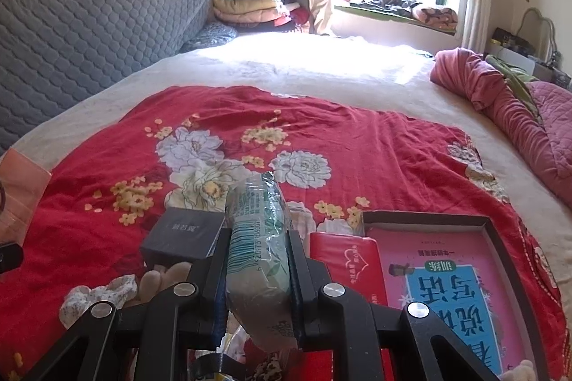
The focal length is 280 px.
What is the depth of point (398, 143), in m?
0.528
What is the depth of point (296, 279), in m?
0.086
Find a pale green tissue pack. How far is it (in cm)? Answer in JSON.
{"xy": [256, 239], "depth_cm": 10.1}
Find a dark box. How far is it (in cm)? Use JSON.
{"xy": [183, 233], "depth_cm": 26.7}
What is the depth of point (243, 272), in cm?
8.9
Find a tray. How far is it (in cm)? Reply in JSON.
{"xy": [446, 284], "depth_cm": 26.1}
